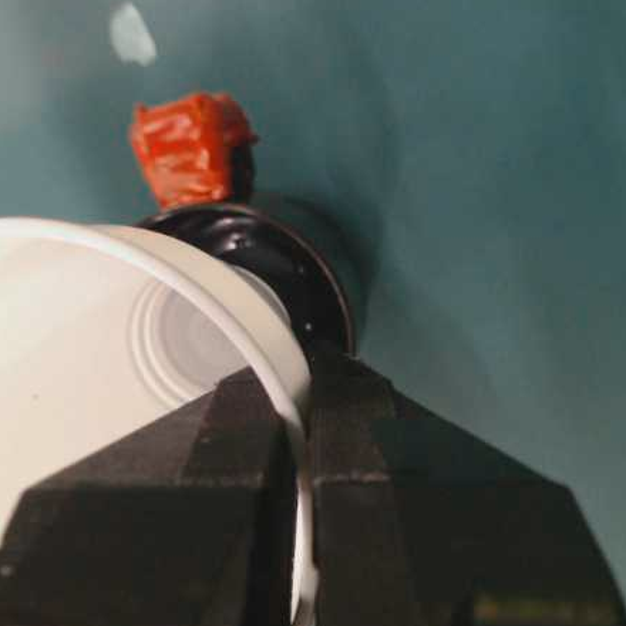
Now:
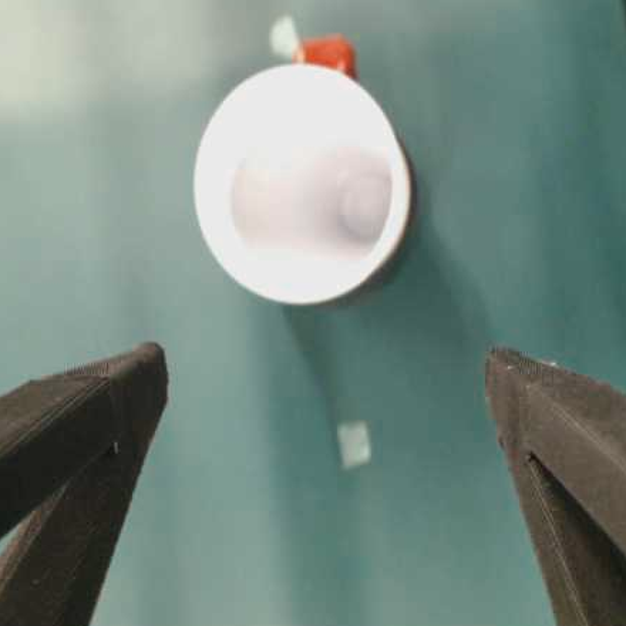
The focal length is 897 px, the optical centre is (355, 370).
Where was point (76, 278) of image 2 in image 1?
out of view
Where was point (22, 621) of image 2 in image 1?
on the gripper
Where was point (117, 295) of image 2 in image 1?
hidden
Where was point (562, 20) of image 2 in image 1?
out of view
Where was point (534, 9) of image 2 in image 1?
out of view
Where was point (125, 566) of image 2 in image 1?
out of view
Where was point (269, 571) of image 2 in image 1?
out of view
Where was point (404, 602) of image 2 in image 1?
out of view
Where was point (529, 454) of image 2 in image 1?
on the gripper
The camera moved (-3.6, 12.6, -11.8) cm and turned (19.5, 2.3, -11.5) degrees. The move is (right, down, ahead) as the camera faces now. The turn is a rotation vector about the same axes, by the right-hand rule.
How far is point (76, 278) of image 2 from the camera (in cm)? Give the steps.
Same point in image 1: out of view, so can't triangulate
Depth by eye ≈ 40.0 cm
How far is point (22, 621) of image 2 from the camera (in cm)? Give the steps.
Same point in image 1: it moves with the camera, so can't triangulate
Depth by eye ≈ 9.0 cm
